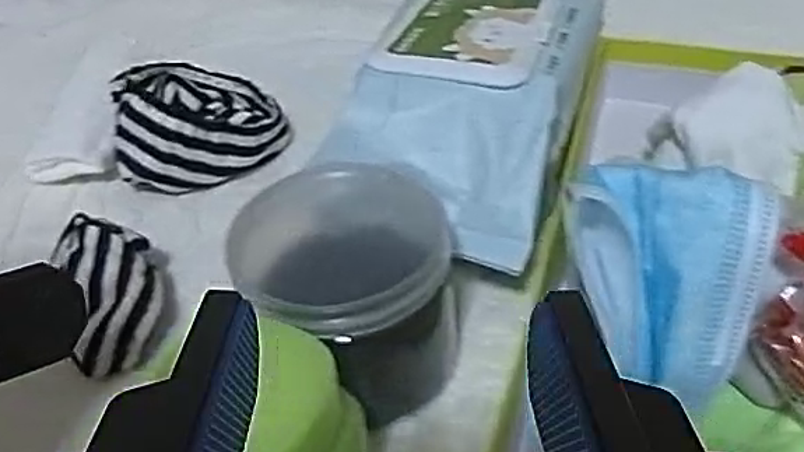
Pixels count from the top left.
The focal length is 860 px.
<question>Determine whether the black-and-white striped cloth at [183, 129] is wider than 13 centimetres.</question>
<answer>No</answer>
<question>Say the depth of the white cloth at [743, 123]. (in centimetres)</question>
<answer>About 29.3 centimetres</answer>
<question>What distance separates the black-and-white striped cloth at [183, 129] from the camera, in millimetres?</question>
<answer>About 363 millimetres</answer>
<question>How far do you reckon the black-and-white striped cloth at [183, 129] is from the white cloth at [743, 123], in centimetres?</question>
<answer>About 22.7 centimetres</answer>
